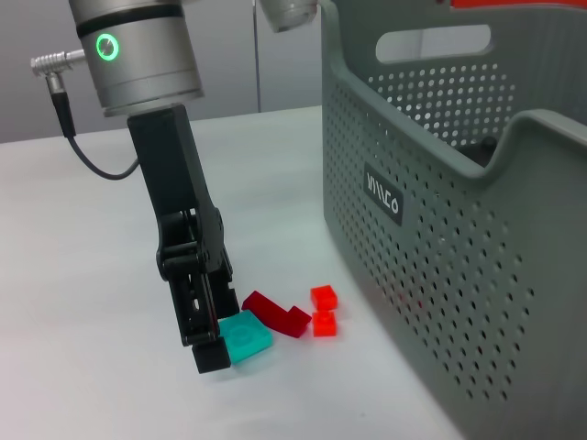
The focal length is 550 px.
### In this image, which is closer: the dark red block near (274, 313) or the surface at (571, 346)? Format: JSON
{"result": "surface at (571, 346)"}

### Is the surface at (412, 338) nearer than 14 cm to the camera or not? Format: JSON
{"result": false}

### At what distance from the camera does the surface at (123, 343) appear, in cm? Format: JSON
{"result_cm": 38.2}

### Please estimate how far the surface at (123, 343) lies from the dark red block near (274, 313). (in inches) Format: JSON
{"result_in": 4.1}

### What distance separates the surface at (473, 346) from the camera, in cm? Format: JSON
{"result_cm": 27.7}

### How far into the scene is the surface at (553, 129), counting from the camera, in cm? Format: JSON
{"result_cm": 18.8}

